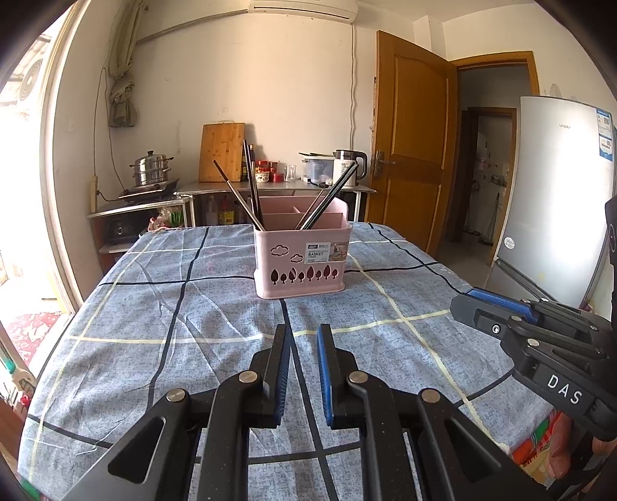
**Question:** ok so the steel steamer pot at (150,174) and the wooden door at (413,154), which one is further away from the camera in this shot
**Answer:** The wooden door.

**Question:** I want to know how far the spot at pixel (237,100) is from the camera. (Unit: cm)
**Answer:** 133.2 centimeters.

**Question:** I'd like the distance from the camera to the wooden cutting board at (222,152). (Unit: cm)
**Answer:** 144.2 centimeters.

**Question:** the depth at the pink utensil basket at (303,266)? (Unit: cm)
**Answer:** 36.2 centimeters.

